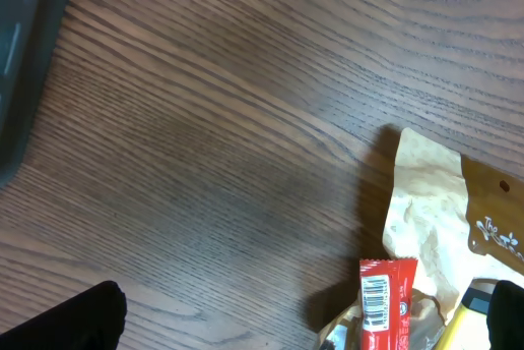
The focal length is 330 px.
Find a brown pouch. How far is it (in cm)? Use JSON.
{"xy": [473, 223], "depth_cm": 18.2}
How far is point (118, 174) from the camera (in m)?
0.217
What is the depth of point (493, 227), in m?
0.189
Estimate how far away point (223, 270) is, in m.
0.234
